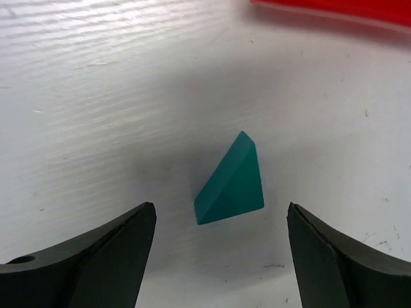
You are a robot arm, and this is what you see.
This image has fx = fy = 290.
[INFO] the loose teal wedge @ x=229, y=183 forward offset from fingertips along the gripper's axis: 10 mm
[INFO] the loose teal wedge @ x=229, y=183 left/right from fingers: right: 4 mm
